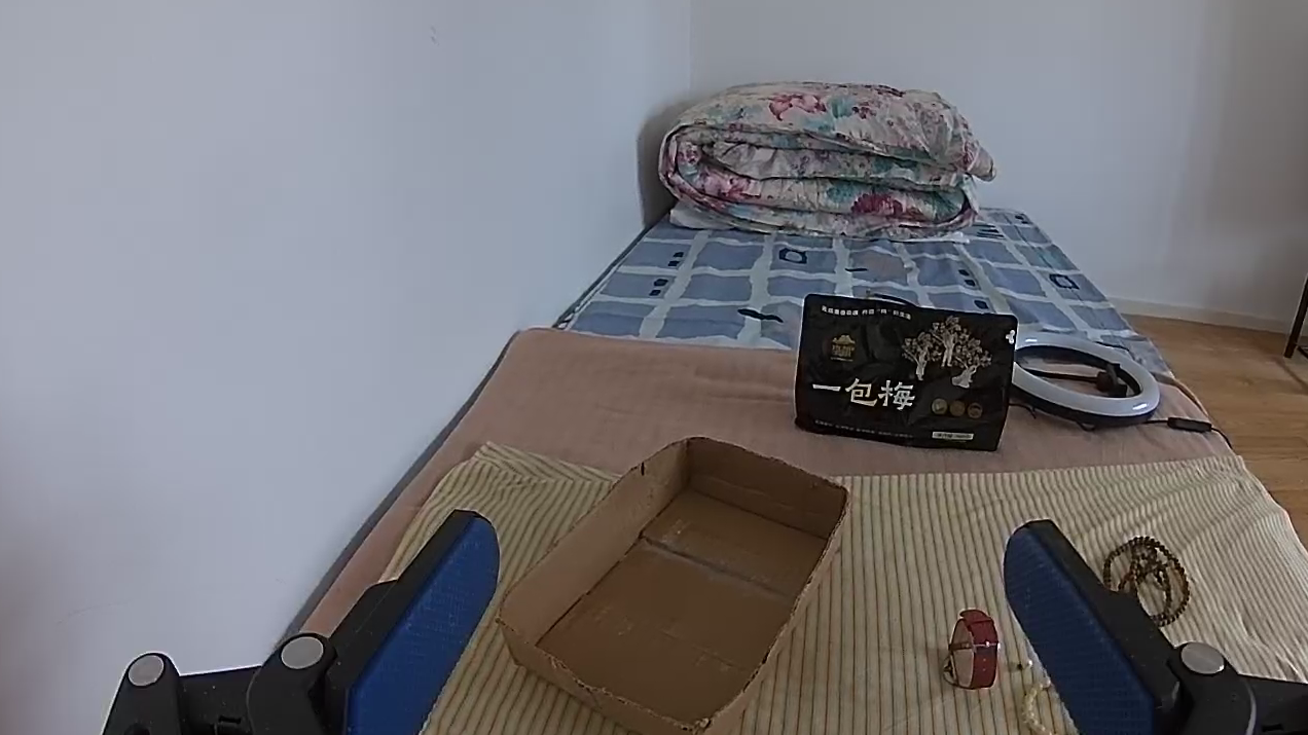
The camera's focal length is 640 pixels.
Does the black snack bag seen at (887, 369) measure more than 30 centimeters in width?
no
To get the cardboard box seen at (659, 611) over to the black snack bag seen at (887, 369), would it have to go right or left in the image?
right
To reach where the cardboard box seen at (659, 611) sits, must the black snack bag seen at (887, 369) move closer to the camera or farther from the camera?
closer
